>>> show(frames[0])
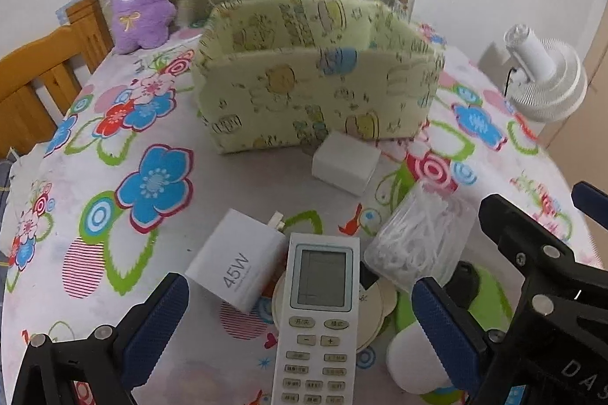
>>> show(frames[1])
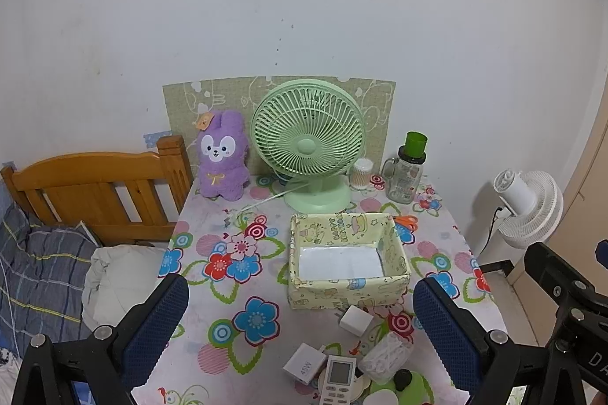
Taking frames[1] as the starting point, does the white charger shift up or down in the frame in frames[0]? up
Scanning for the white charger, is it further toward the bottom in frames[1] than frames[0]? yes
